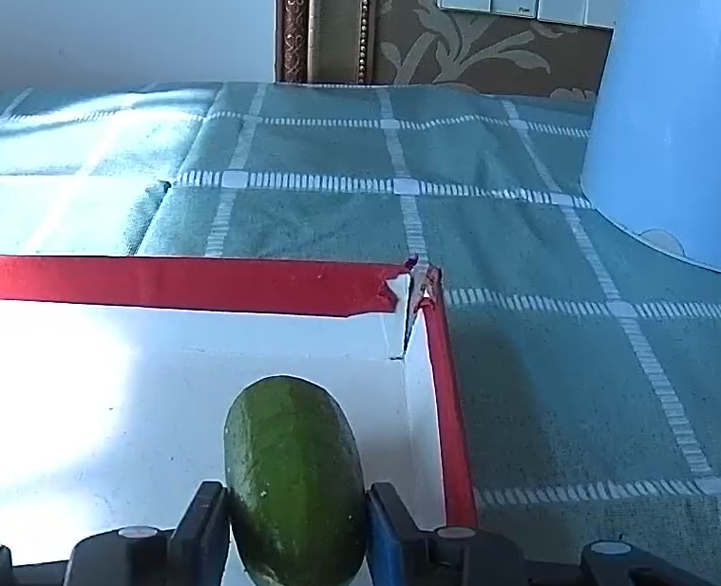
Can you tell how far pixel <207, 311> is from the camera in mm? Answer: 237 millimeters
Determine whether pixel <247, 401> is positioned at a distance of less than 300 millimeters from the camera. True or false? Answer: true
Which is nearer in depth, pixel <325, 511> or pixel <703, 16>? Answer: pixel <325, 511>
